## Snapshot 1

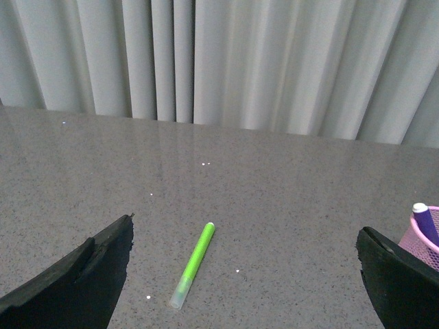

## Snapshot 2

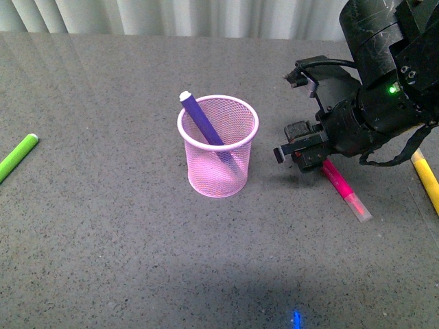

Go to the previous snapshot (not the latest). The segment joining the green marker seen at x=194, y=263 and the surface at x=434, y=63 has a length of 65.7 cm.
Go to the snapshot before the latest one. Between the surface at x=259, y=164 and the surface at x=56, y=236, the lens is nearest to the surface at x=56, y=236.
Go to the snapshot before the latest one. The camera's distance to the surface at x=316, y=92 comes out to 64.2 cm.
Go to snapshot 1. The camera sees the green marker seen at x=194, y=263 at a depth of 34.5 cm.
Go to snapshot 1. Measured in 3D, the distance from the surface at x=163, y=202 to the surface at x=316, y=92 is 43.8 cm.
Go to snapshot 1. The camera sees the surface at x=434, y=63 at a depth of 59.0 cm.
